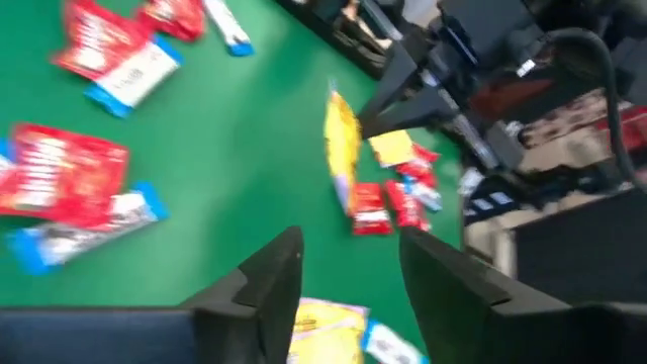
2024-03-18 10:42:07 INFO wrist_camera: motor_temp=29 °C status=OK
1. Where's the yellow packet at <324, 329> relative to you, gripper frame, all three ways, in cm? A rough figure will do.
Travel 1 cm left, 19 cm down and 16 cm forward.
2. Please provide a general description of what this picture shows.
Red, yellow, and white-and-blue packets are scattered on a green surface, while a black robotic gripper at the upper right holds a yellow item and another black gripper is visible at the bottom edge.
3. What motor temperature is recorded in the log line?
29 °C
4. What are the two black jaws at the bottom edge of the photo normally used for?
Grasping and holding objects
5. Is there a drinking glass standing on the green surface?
No, there is no drinking glass on the green surface.
